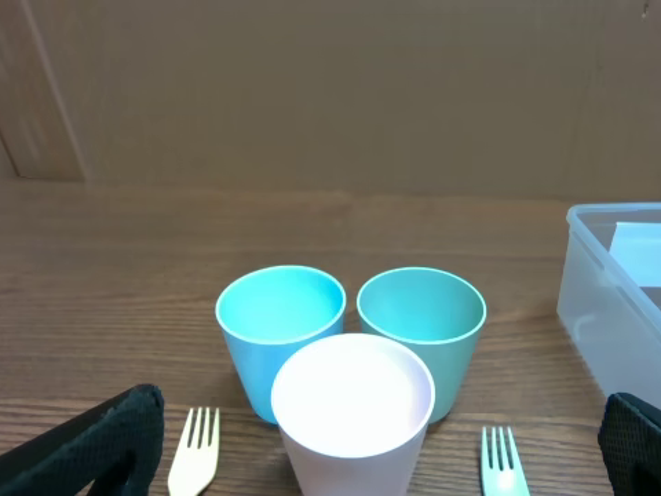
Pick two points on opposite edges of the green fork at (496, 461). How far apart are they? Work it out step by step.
Physical size ≈ 2.3 cm
Edge pixels: (481, 461), (519, 461)
Size in pixels = 519 - 481 = 38 px
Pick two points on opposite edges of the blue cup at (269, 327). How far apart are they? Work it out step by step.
Physical size ≈ 7.7 cm
Edge pixels: (238, 372), (312, 269)
Size in pixels = sqrt((312 - 238)^2 + (372 - 269)^2) = 127 px
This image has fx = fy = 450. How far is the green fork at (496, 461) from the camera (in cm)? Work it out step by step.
Depth = focal length * physical size / size in pixels = 450 * 2.3 / 38 = 27.2 cm
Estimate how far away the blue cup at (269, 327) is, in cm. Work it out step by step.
Depth = focal length * physical size / size in pixels = 450 * 7.7 / 127 = 27.3 cm
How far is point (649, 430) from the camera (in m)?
0.079
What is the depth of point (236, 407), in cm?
30.3
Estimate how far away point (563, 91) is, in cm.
54.5
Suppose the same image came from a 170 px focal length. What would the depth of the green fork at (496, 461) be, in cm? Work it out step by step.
Depth = focal length * physical size / size in pixels = 170 * 2.3 / 38 = 10.3 cm
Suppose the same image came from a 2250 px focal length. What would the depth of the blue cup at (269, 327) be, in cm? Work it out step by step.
Depth = focal length * physical size / size in pixels = 2250 * 7.7 / 127 = 136.4 cm
